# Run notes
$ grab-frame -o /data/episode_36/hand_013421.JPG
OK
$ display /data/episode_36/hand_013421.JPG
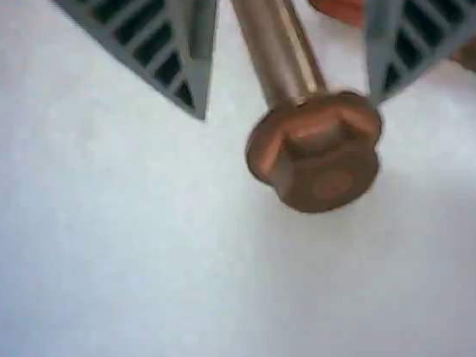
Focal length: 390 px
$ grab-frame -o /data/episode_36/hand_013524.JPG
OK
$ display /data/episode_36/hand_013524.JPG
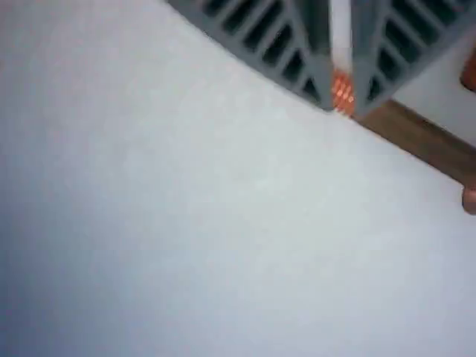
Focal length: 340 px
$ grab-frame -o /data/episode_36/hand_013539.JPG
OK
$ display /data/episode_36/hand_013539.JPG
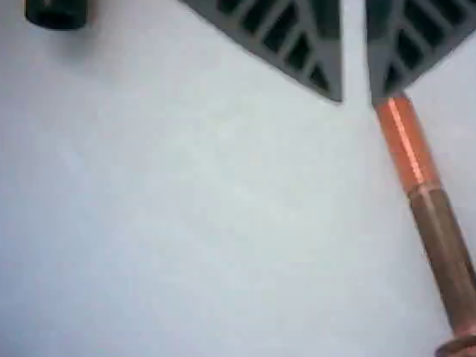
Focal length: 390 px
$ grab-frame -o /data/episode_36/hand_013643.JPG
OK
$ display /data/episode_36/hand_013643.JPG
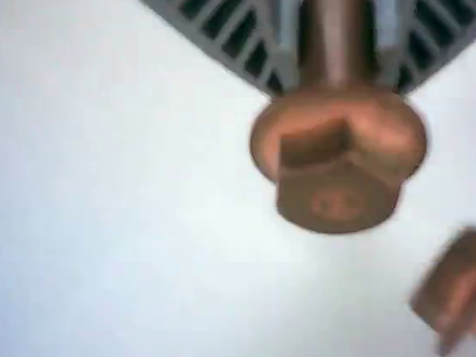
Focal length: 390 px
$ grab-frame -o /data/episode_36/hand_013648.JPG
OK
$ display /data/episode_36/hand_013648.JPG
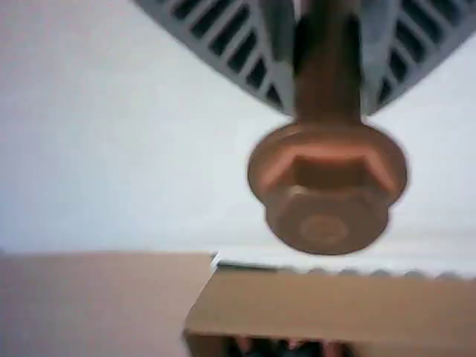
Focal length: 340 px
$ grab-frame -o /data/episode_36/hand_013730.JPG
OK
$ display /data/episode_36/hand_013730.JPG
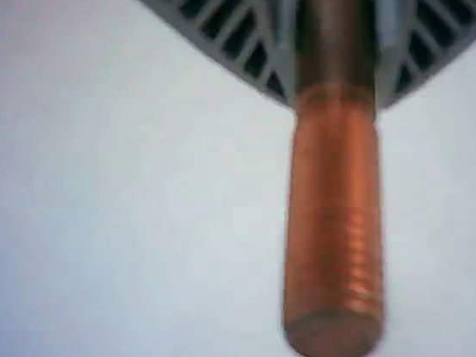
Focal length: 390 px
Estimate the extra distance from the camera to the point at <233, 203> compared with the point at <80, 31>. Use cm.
4.1 centimetres
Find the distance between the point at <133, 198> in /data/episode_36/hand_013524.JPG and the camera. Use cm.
19.4 centimetres
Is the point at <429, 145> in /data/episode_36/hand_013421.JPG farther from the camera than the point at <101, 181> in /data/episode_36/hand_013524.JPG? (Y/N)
N
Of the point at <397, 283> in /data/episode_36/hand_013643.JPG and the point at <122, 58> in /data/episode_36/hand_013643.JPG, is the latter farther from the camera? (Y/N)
N
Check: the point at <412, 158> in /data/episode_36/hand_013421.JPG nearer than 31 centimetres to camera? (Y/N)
Y
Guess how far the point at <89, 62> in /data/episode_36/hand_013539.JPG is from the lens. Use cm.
18.8 centimetres
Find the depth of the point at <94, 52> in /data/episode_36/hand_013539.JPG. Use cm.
18.9 centimetres
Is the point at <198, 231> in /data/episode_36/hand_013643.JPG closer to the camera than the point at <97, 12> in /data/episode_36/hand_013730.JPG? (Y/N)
N
